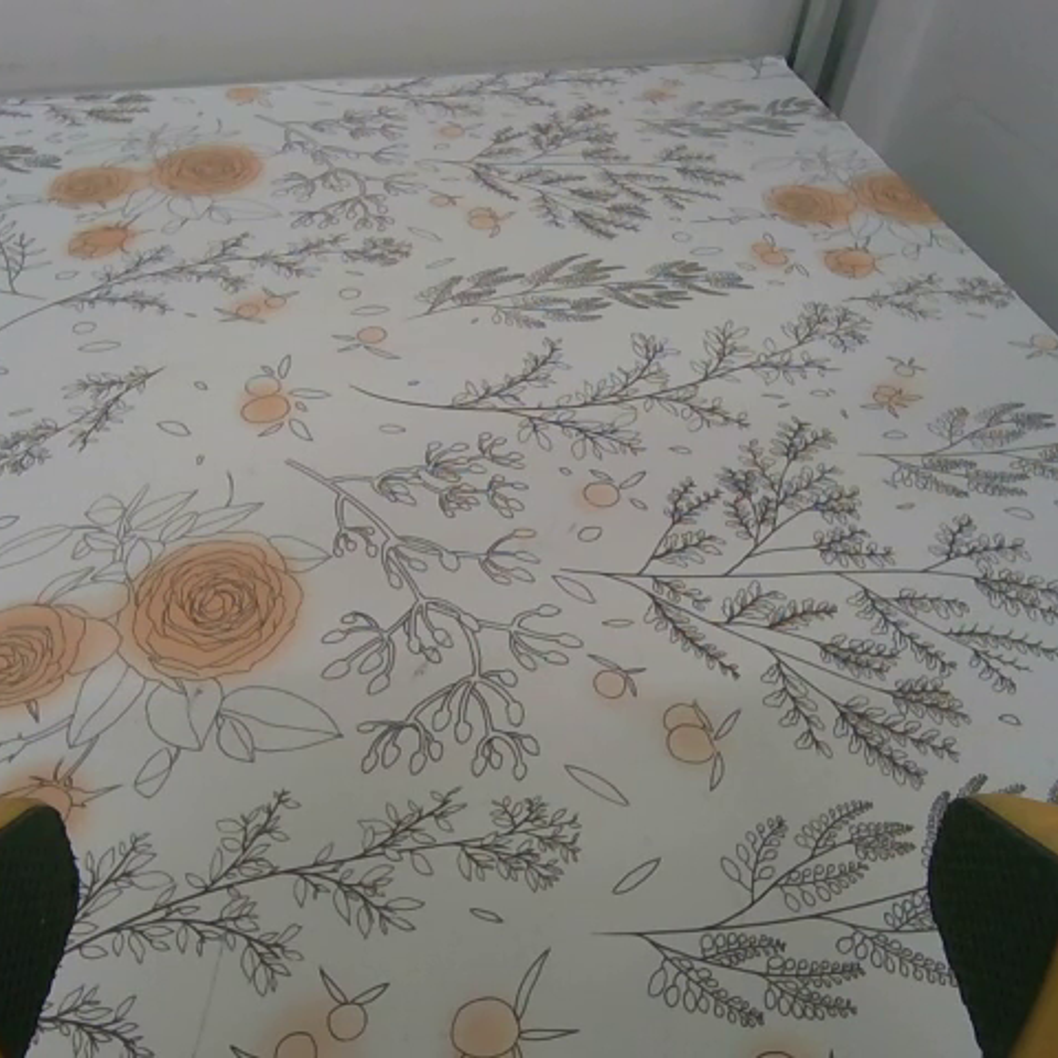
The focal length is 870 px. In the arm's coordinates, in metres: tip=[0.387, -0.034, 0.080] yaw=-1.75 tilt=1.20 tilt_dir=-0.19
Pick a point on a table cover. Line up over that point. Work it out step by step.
Table cover: pixel (503, 527)
Going straight down, the gripper lands at: (496, 1005)
Offset right in the picture ≈ 0.001 m
Offset up in the picture ≈ 0.105 m
Picture right, in the arm's axes = (cos(yaw), sin(yaw)) = (cos(-1.75), sin(-1.75)) = (-0.178, -0.984)
Picture up, in the arm's axes = (-sin(yaw), cos(yaw)) = (0.984, -0.178)
Move = offset right × picture right + offset up × picture up = 0.001 × (-0.178, -0.984) + 0.105 × (0.984, -0.178) = (0.103, -0.020) m
Target = tip + move = (0.387, -0.034) + (0.103, -0.020) = (0.490, -0.054) m
Distance to move = √(0.103² + (-0.020)²) = 0.105 m
Already lined up (within 0.02 m)? 0.105 ≥ 0.02, so no
